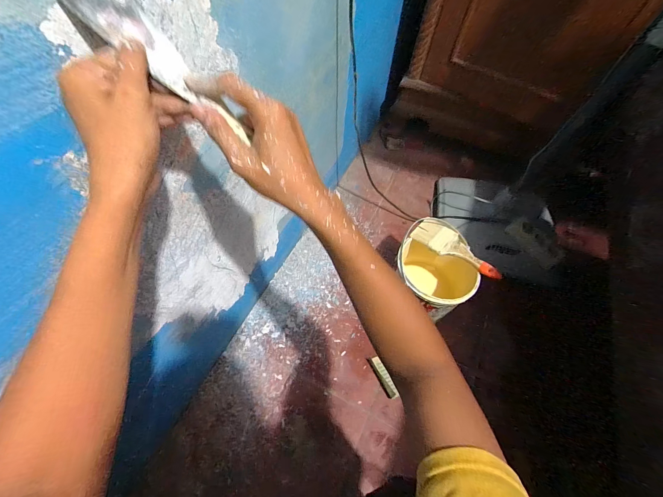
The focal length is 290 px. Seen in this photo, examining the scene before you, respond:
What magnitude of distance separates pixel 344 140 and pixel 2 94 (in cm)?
77.3

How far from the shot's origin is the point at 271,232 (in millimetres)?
691

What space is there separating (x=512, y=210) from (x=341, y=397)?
0.725 metres

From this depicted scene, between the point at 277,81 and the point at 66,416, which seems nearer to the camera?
the point at 66,416

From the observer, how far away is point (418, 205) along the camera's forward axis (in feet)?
3.202

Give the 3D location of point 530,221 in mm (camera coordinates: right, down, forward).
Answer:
(550, -76, 803)

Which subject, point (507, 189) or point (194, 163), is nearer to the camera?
point (194, 163)

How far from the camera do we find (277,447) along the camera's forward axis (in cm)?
62.1

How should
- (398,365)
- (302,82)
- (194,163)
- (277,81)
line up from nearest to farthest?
(398,365), (194,163), (277,81), (302,82)

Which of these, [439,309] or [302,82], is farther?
[439,309]

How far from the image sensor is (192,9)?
296 mm

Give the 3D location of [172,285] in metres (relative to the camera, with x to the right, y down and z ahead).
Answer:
(-0.244, 0.057, 0.443)

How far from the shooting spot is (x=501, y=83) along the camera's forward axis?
0.877 metres

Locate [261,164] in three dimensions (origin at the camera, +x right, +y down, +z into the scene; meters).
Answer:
(-0.058, -0.070, 0.239)

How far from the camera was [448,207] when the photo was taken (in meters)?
0.920

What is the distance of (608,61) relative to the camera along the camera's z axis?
2.090 ft

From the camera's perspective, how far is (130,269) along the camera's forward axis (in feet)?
0.759

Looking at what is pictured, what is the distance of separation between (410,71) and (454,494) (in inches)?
42.42

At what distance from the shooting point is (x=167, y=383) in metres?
0.541

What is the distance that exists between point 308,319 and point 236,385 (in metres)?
0.226

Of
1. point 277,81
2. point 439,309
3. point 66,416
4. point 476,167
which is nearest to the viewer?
point 66,416

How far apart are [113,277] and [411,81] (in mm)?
1033

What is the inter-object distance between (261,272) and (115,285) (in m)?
0.504
